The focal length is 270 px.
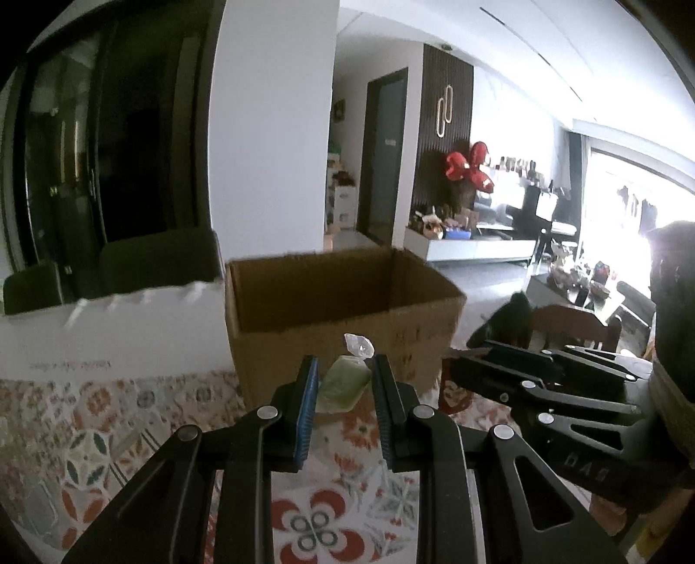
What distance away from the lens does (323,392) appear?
0.12 metres

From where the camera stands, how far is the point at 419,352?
0.27 metres

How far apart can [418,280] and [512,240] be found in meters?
3.02

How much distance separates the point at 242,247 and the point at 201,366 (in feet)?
3.51

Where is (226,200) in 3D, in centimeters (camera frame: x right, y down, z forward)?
(-57.1, -45.8, 114.9)

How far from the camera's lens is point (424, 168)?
7.373 feet

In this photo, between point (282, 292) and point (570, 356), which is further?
point (282, 292)

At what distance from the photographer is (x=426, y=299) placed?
325 mm

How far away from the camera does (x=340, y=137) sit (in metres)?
3.61

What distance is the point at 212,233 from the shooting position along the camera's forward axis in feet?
1.94

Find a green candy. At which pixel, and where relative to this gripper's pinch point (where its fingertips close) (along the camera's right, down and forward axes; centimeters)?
(343, 383), offset (0.0, 0.6, -1.3)

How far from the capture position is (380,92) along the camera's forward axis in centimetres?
257.3

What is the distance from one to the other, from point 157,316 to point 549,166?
457.9 centimetres

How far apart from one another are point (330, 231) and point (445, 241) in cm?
104.7

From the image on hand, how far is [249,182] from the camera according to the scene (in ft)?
3.78

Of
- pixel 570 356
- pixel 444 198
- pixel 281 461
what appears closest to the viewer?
pixel 281 461

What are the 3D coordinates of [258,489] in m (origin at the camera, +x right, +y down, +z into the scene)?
(-0.021, 0.047, 0.050)

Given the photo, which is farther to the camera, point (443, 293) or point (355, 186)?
point (355, 186)
